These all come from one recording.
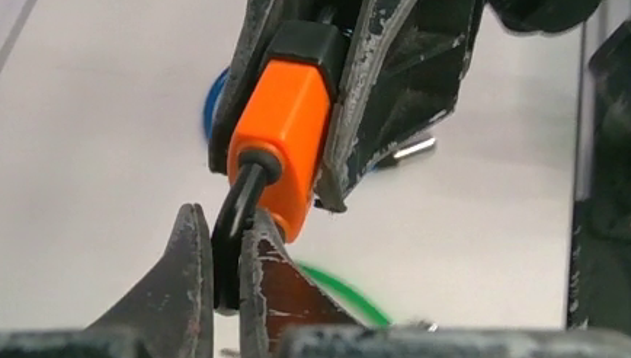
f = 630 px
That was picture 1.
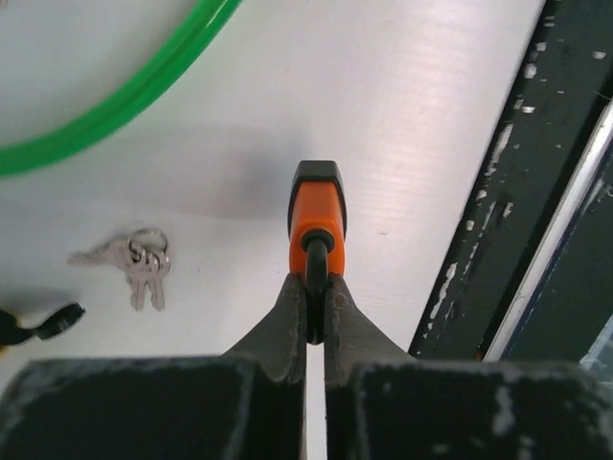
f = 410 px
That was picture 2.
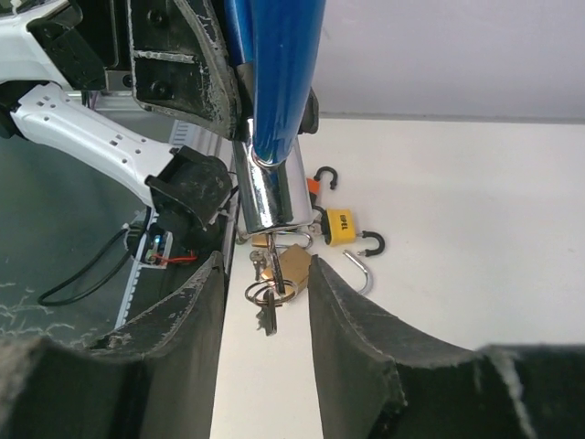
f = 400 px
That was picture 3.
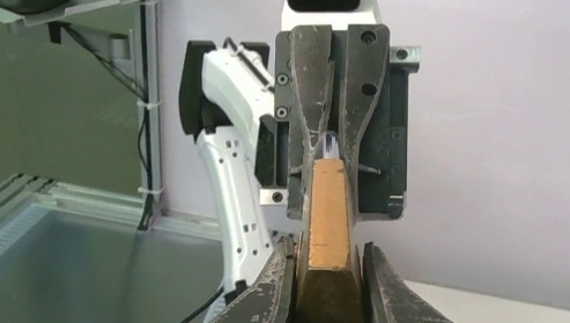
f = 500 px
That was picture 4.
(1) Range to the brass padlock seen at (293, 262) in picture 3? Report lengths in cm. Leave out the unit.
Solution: 50.9
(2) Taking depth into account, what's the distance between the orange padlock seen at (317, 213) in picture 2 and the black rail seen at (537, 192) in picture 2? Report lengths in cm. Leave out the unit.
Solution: 14.1
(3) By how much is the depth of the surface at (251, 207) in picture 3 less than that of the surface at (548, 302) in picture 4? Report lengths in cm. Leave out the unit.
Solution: 74.0
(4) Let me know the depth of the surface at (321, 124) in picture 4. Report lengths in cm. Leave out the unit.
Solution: 22.4
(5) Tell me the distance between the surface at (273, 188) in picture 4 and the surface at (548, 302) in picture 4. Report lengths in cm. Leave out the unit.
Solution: 82.2
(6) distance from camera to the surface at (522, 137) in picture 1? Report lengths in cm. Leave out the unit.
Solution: 63.0
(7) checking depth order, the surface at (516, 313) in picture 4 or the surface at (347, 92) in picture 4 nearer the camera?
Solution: surface at (347, 92) in picture 4
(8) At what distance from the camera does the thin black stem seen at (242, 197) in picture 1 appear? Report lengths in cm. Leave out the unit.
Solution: 13.6
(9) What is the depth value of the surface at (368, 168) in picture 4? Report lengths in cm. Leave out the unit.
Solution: 24.3
